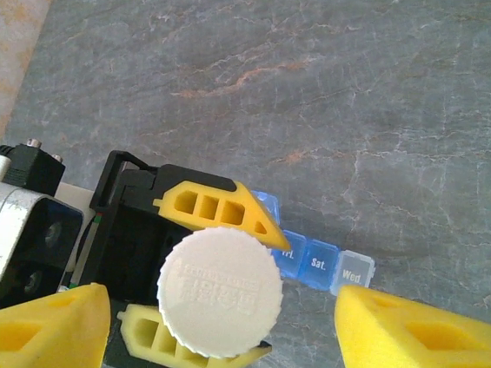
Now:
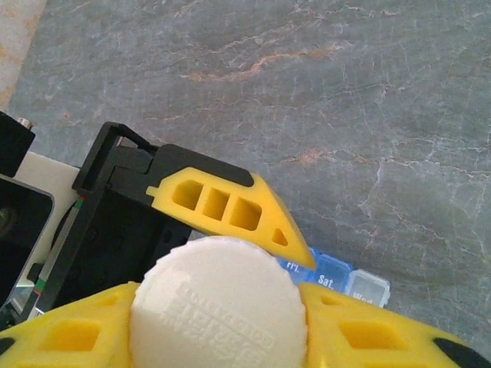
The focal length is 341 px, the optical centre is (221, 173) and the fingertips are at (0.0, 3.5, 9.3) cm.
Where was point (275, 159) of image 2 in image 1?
[264, 161]
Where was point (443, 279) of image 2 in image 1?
[419, 251]
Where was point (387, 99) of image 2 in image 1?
[357, 100]
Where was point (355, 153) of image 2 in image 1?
[334, 149]
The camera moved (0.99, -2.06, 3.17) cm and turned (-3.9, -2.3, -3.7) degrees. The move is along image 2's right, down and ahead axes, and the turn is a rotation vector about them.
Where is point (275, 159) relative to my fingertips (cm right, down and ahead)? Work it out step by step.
In image 1: (264, 161)
Lens distortion: small
Corrected for the turn = (264, 161) rotated by (3.9, 2.3, 3.7) degrees = (280, 141)
Disparity in y = 141 - 159 = -18 px
Pixels from centre = 141 - 173 = -32 px
Depth = (focal length * move down - pixels from centre * move ahead) / disparity = (341 * (-2.06) - (-32) * 3.17) / (-18) = (-702.46 - (-101.44)) / (-18) = -601.02 / (-18) = 33.4 cm
Right of the camera = (x - centre x) * depth / focal length = (275 - 221) * 33.4 / 341 = 5.3 cm
Down from the camera = (y - centre y) * depth / focal length = (159 - 173) * 33.4 / 341 = -1.4 cm
Offset = (right, down, depth) - fingertips = (5.3, -1.4, 33.4) - (0.0, 3.5, 9.3) = (5.3, -4.9, 24.1) cm
Would the fingertips close on that exact spot? no
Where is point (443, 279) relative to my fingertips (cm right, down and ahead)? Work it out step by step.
In image 1: (419, 251)
Lens distortion: small
Corrected for the turn = (419, 251) rotated by (3.9, 2.3, 3.7) degrees = (430, 242)
Disparity in y = 242 - 279 = -37 px
Pixels from centre = 242 - 173 = 69 px
Depth = (focal length * move down - pixels from centre * move ahead) / disparity = (341 * (-2.06) - 69 * 3.17) / (-37) = (-702.46 - 218.73) / (-37) = -921.19 / (-37) = 24.9 cm
Right of the camera ≈ 16.4 cm
Down from the camera ≈ 7.8 cm
Offset = (right, down, depth) - fingertips = (16.4, 7.8, 24.9) - (0.0, 3.5, 9.3) = (16.4, 4.3, 15.6) cm
Would the fingertips close on that exact spot? no
